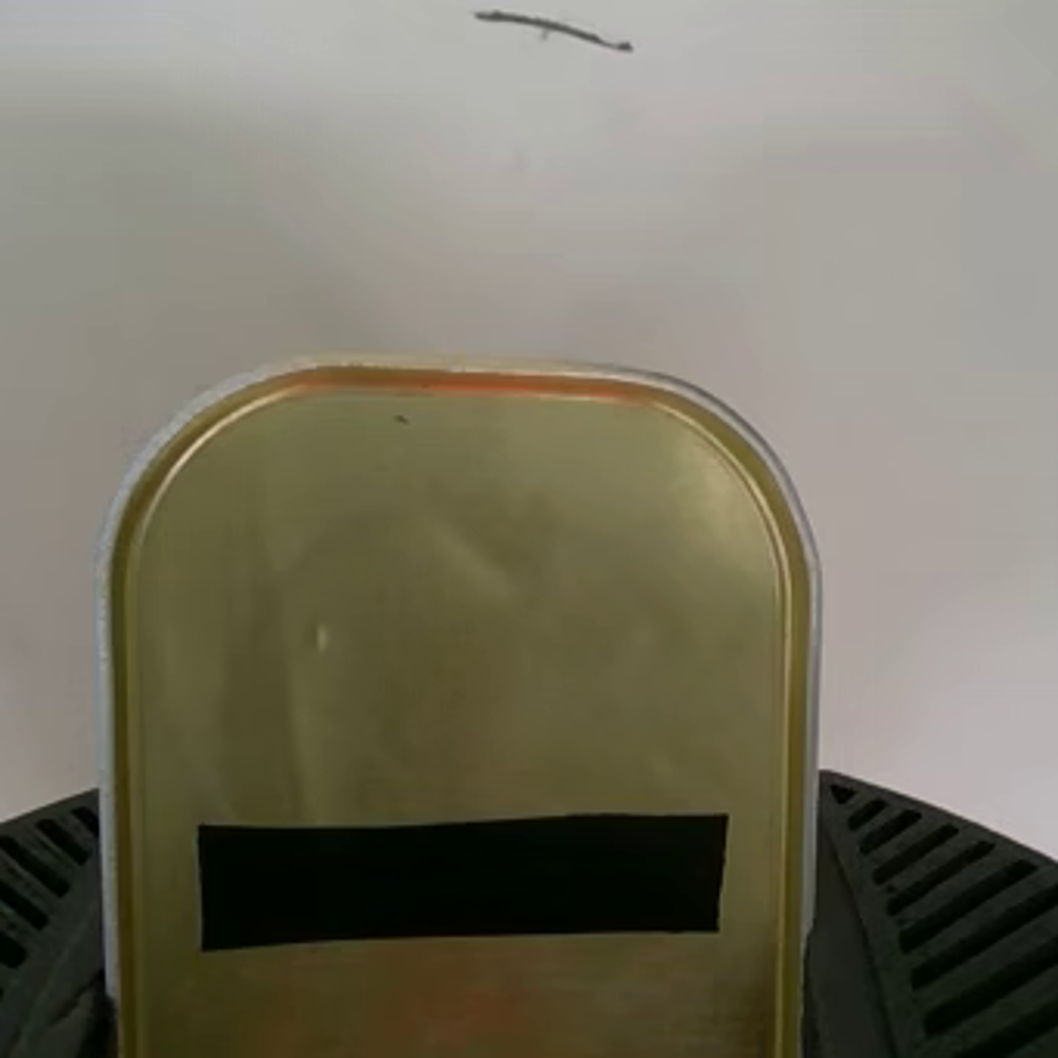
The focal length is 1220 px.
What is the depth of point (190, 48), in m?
0.17
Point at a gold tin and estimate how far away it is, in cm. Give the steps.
Pixel: (457, 662)
Endpoints: (110, 913), (811, 913)
Size in the image = 811 - 110 = 701 px
Physical size ≈ 5.7 cm
Distance from the camera = focal length · physical size / size in the image = 1220 · 5.7 / 701 = 9.9 cm
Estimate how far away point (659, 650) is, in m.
0.10
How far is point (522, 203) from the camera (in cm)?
17.5
